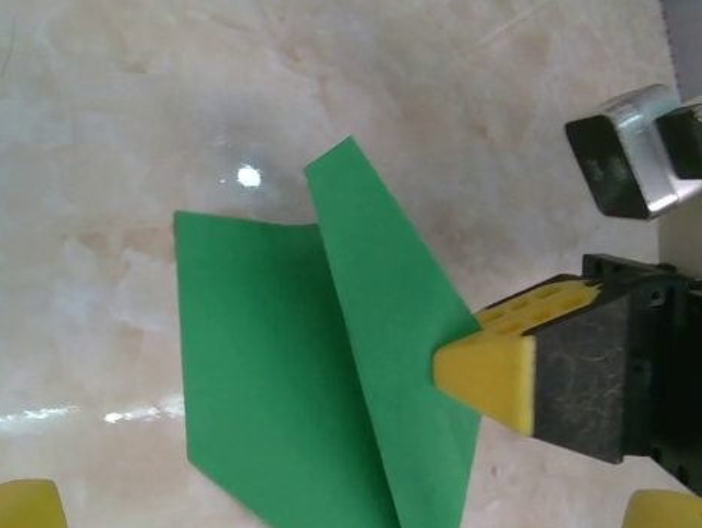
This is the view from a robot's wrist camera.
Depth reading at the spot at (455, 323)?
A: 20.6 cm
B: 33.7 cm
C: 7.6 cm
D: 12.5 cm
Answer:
A
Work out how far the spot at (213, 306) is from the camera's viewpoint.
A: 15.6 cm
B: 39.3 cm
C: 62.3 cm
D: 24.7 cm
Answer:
D
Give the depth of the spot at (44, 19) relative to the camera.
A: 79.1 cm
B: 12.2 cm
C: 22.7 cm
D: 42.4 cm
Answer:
C
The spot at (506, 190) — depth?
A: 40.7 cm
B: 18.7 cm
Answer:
A
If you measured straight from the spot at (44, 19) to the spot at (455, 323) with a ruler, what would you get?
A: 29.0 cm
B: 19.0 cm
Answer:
B
